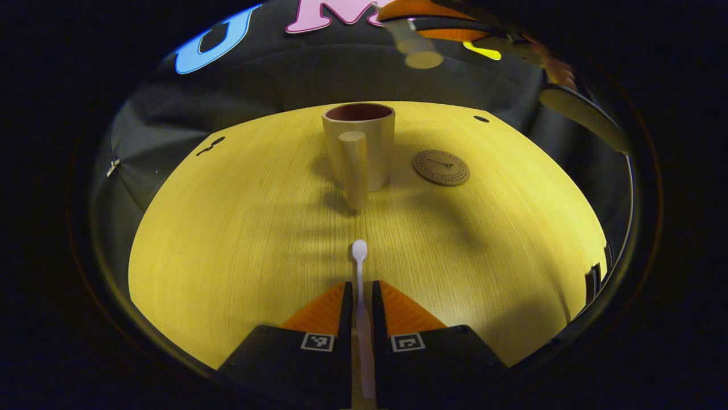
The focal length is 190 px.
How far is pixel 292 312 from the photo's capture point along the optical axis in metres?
0.128

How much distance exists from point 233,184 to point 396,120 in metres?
0.360

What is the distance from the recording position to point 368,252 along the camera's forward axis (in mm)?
167

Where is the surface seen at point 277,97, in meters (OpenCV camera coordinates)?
(-0.260, -0.386, 0.404)

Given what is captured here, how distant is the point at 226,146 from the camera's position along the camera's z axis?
352 mm

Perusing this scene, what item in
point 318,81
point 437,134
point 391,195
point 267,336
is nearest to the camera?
point 267,336

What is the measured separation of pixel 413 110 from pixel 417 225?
398mm

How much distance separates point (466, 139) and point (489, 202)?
0.632ft

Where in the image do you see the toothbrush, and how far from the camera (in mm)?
(359,267), 152 mm

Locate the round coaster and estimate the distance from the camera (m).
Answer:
[442,167], 0.242 m

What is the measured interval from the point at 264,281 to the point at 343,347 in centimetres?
12.3

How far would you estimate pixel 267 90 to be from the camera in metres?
0.367

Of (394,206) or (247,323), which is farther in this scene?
(394,206)

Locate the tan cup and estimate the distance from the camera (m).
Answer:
[359, 142], 0.128 m

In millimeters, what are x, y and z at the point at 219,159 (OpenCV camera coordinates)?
(-336, -134, 310)

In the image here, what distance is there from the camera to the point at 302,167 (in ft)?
0.841

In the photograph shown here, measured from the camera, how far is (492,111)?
1.542 feet

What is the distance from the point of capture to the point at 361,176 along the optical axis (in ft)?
0.506

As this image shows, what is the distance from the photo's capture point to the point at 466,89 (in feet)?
1.328

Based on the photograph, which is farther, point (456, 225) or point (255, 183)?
point (255, 183)
